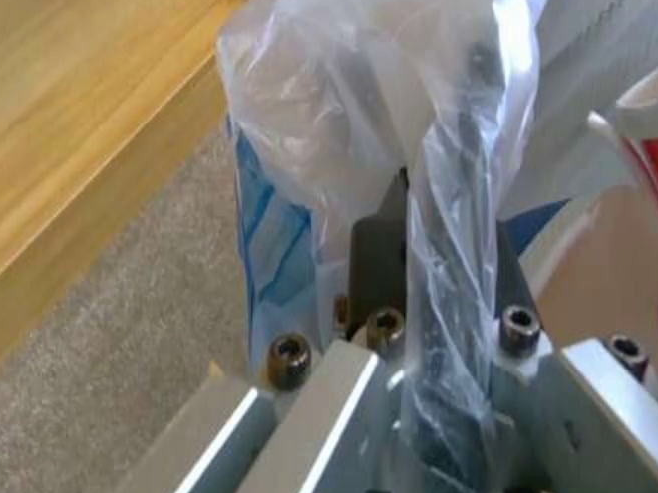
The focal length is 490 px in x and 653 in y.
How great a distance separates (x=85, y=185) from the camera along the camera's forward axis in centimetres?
34.3

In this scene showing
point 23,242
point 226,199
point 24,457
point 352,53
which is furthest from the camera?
point 226,199

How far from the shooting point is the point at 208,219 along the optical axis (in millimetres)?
470

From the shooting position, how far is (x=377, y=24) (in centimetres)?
12.9

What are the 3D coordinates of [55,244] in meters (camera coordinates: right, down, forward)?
(-0.188, -0.002, 0.352)

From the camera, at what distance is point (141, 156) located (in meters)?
0.39

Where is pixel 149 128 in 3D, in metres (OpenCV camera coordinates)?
(-0.134, -0.066, 0.372)

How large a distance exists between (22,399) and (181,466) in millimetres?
389

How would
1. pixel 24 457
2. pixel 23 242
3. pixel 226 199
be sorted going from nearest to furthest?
pixel 23 242
pixel 24 457
pixel 226 199

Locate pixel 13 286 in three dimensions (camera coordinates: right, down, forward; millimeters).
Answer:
(-206, 19, 337)

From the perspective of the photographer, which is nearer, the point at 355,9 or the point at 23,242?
the point at 355,9

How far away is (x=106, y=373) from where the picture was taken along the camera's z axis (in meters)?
0.42

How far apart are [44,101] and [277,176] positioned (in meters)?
0.28

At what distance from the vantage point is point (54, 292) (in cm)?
39.6

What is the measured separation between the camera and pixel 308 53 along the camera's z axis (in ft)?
0.44

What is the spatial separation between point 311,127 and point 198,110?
32.1cm

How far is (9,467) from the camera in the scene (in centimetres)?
38.7

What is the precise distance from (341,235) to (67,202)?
10.63 inches

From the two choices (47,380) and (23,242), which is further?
(47,380)

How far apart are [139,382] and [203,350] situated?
0.177ft

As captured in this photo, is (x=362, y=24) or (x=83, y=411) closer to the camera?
(x=362, y=24)

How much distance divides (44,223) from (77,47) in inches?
4.05

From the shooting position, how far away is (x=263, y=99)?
13.9 cm
